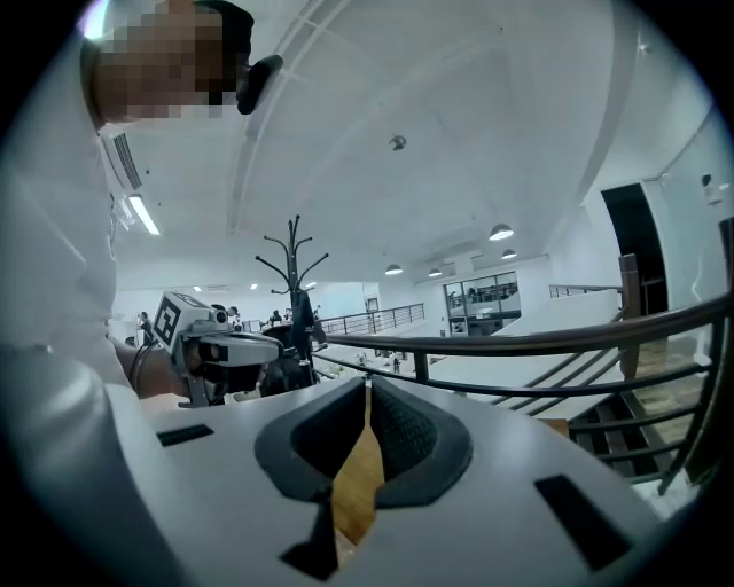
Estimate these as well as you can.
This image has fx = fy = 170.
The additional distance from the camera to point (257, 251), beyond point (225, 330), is 3.83 m.
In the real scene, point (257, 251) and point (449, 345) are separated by 4.85 m, point to point.
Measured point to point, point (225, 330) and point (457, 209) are 4.93 m apart.
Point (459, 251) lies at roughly 5.70 m from the camera.
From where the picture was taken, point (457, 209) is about 3.88 m away.
